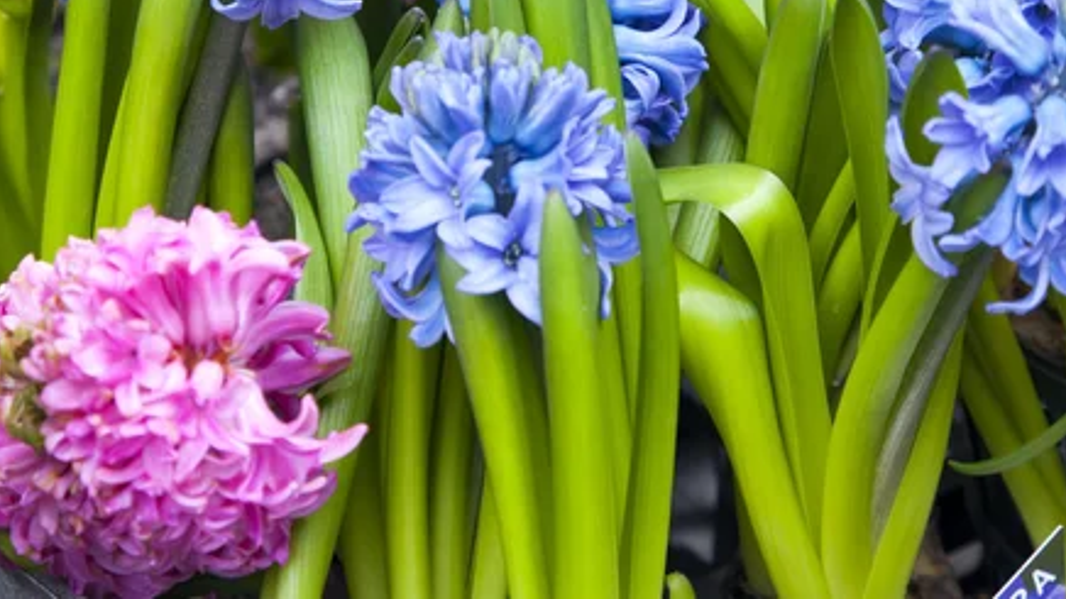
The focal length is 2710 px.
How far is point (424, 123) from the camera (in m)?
0.642
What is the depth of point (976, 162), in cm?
63.4
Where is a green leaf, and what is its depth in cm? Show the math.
Location: (778, 301)
Edges: (734, 165), (817, 531)
Size in the image = sqrt((817 - 734)^2 + (531 - 165)^2) = 375 px
Real size ≈ 9.9 cm
Depth = focal length * real size / size in the image = 2710 * 9.9 / 375 = 71.5 cm
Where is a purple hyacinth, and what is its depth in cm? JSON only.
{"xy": [1040, 91], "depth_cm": 63.8}
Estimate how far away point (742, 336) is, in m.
0.707
